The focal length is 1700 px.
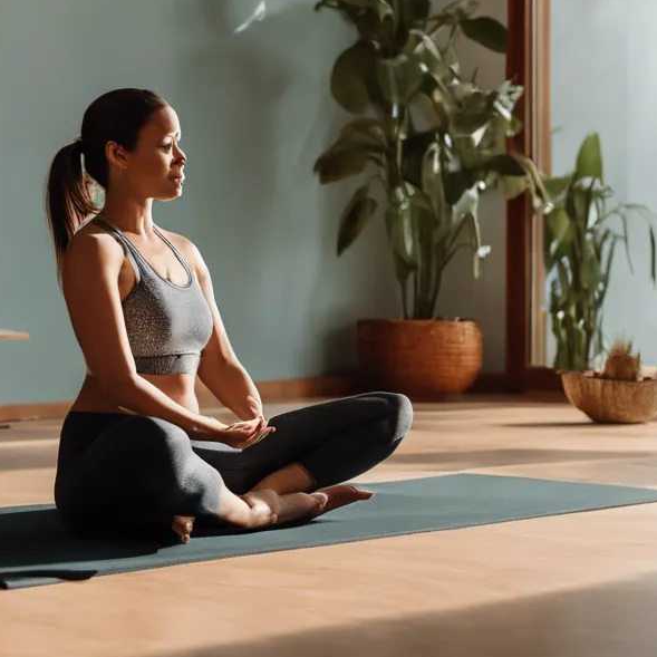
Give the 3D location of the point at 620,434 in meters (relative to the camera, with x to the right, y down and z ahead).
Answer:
(0.94, 0.34, 5.50)

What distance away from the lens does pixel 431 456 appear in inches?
185

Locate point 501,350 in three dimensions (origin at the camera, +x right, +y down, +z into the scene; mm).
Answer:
(734, 95, 7244)

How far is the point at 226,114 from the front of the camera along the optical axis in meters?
6.73

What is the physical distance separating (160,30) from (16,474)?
8.82ft

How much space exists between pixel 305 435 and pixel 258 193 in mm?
3806

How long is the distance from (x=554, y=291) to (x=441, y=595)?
167 inches

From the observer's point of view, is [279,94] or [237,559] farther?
[279,94]

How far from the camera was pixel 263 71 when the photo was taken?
6.87 meters

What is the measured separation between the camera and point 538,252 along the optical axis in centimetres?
719

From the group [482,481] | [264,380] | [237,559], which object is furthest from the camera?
[264,380]

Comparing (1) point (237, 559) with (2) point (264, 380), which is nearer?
(1) point (237, 559)

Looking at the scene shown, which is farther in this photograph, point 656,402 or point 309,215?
point 309,215

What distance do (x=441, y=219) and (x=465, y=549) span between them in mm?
4021

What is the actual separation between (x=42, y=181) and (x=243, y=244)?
106 cm

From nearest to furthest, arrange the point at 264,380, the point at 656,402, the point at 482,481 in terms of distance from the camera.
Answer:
the point at 482,481 < the point at 656,402 < the point at 264,380

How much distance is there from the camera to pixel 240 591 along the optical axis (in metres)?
2.54

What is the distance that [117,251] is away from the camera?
293 centimetres

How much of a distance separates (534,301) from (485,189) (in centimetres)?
52

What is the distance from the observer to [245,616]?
2352 mm

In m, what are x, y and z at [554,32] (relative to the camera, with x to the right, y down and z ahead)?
(0.94, -1.23, 7.08)

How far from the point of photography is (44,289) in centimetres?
604

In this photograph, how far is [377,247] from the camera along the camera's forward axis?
24.7 feet
